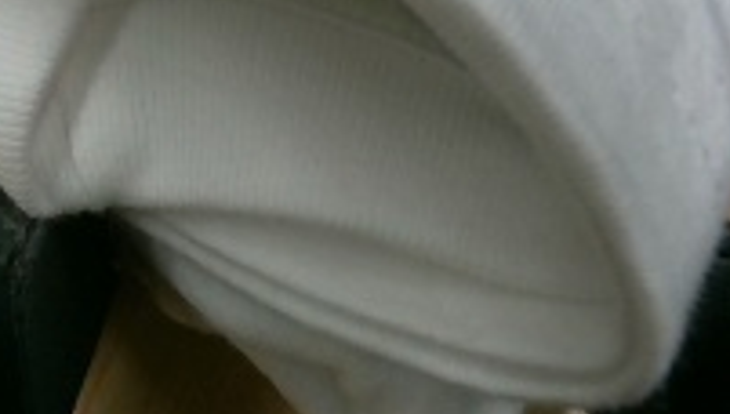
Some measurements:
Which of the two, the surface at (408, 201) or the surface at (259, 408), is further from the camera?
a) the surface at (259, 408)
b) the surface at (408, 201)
a
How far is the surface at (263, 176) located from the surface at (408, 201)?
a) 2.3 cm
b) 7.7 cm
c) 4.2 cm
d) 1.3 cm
d
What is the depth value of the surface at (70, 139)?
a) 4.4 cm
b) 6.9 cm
b
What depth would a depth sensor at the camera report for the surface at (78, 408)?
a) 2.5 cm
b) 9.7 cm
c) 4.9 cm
b
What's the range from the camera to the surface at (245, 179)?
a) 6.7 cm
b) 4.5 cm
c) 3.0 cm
a
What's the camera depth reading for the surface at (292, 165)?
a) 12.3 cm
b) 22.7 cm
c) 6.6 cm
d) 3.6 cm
c
